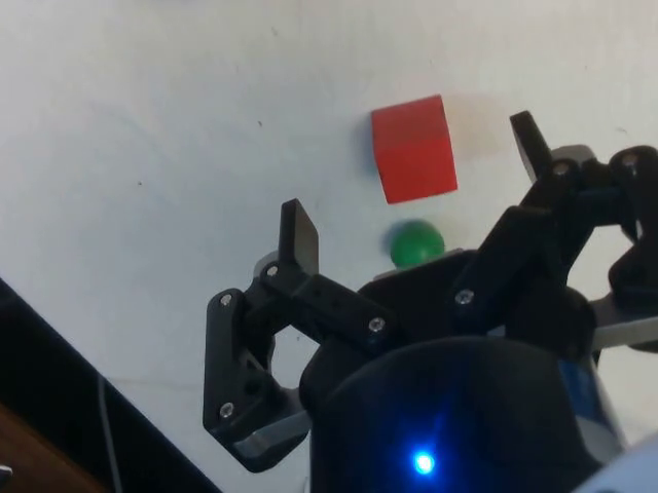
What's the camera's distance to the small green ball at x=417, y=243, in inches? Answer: 19.2
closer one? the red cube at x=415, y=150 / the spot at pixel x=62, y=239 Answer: red cube at x=415, y=150
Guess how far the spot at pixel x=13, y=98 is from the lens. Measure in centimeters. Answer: 43.7
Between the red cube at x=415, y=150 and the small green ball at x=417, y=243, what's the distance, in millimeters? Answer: 103
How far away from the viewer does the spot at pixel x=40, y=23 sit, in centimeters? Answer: 39.8
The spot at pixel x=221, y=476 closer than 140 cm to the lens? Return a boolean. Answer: True
